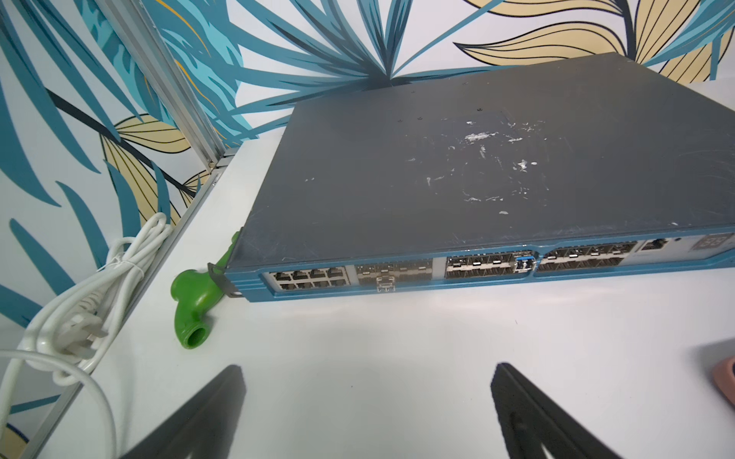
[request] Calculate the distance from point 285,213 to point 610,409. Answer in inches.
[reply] Approximately 9.8 in.
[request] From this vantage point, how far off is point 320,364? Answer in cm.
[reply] 18.2 cm from the camera.
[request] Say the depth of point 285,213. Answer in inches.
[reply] Maybe 8.9 in.
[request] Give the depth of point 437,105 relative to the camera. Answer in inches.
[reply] About 12.5 in from the camera.
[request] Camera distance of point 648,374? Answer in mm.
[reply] It's 151 mm away.
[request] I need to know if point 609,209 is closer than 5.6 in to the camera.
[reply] nope
